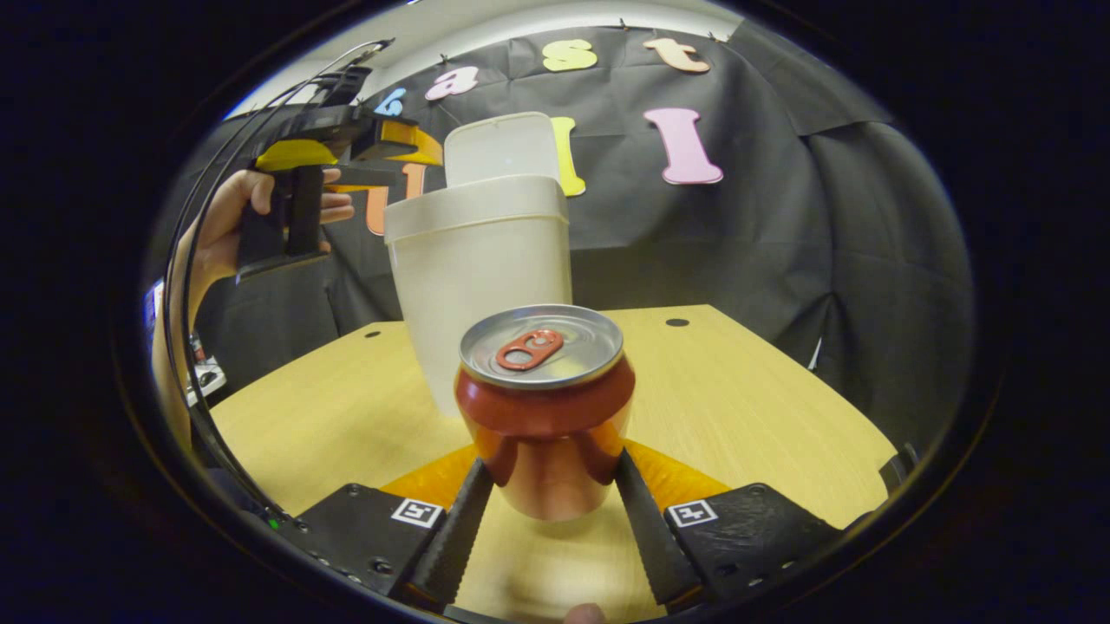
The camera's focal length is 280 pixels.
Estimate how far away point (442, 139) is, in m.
0.677
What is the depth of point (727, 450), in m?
0.210
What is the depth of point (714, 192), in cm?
55.7
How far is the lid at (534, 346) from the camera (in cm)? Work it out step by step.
Actual span ≈ 5.4 cm
Edge pixels: (459, 353), (622, 340)
Span in pixels = sqrt((622 - 459)^2 + (353 - 340)^2) = 164 px
Depth = focal length * actual span / span in pixels = 280 * 5.4 / 164 = 9.2 cm
